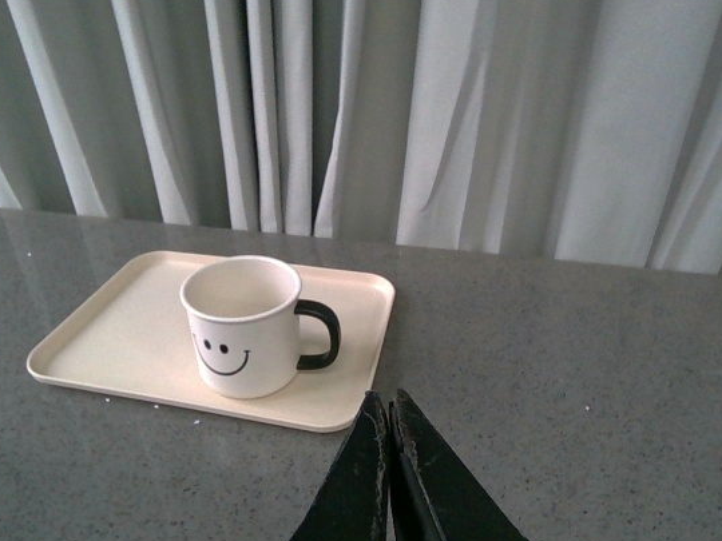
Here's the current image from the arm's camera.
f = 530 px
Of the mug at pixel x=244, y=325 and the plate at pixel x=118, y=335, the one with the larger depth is the plate.
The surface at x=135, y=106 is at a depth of 65.5 cm.
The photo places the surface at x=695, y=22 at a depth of 47.0 cm.
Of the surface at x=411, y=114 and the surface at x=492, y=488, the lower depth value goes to the surface at x=492, y=488.
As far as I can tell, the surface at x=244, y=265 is 44.6 cm from the camera.
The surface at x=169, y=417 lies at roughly 41.2 cm from the camera.
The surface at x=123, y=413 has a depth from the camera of 41.4 cm.
